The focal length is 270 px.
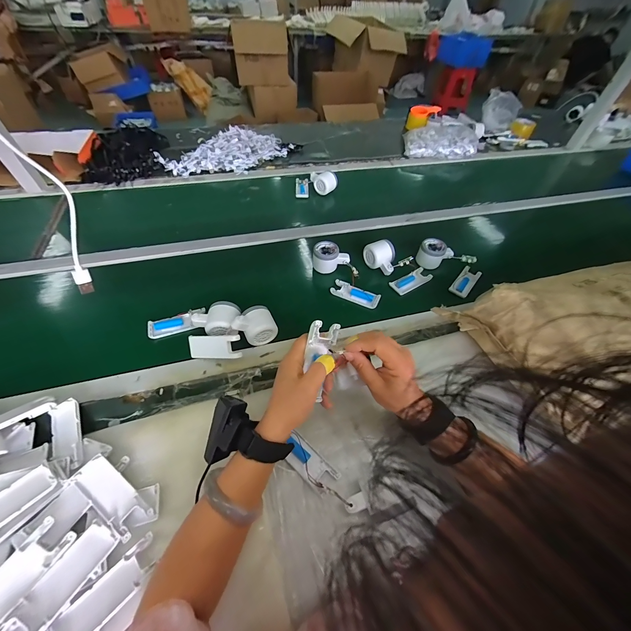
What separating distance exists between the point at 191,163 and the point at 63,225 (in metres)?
0.405

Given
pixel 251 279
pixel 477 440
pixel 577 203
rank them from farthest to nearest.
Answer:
pixel 577 203
pixel 251 279
pixel 477 440

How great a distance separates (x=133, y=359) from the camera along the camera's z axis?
0.710 meters

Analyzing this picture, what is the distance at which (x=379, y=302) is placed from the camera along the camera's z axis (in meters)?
0.586

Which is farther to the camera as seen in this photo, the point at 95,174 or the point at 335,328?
the point at 95,174

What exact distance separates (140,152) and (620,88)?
1619 millimetres

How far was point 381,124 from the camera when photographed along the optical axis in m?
1.168

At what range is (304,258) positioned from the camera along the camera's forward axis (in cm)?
75.8

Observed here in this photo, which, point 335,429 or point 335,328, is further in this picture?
point 335,429

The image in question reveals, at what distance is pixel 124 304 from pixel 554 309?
0.895m

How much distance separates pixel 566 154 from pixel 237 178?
1.357 m

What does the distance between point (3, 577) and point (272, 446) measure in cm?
32.5

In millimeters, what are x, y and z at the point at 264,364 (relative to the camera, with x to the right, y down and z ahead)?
(-91, 88, 488)

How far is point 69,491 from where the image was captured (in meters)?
0.334

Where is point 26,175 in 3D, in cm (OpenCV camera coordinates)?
(-77.3, -37.3, 73.3)

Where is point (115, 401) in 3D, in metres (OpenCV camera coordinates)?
(-0.315, 0.135, 0.431)

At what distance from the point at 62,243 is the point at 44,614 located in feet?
2.463

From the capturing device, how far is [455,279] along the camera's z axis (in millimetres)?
649

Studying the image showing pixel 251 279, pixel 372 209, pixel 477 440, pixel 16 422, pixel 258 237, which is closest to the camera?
pixel 477 440

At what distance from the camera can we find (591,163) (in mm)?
1155

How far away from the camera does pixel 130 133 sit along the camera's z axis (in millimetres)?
978

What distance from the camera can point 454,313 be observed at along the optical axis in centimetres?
49.2

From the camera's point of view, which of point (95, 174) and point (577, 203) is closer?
point (95, 174)
